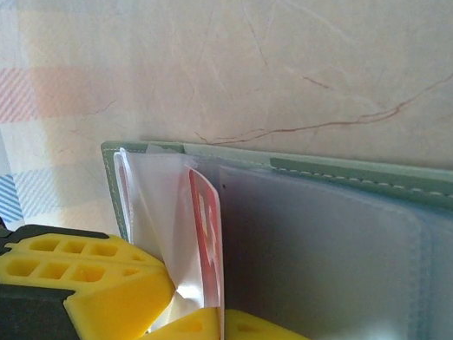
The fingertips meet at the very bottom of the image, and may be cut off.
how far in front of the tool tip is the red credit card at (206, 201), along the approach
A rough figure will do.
Approx. 1 inch

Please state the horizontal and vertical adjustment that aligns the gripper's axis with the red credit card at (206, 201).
0.005 m left and 0.026 m up

